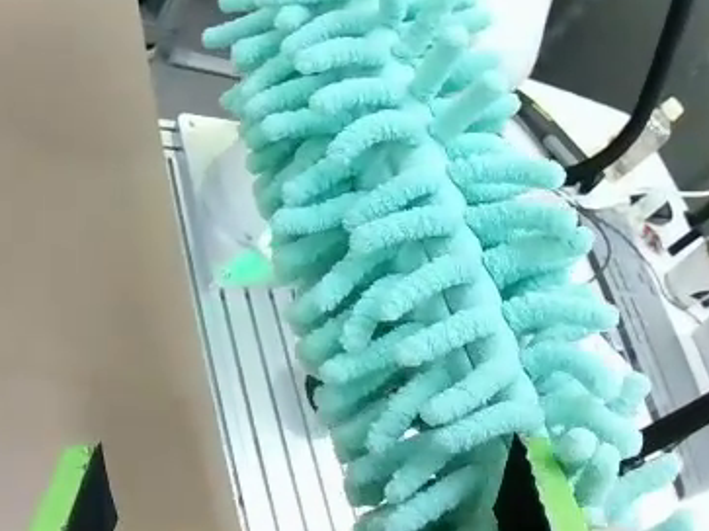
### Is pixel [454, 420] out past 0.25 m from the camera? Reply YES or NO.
NO

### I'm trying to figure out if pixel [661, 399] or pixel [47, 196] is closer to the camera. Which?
pixel [47, 196]

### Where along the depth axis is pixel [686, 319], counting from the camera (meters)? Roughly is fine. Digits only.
1.01

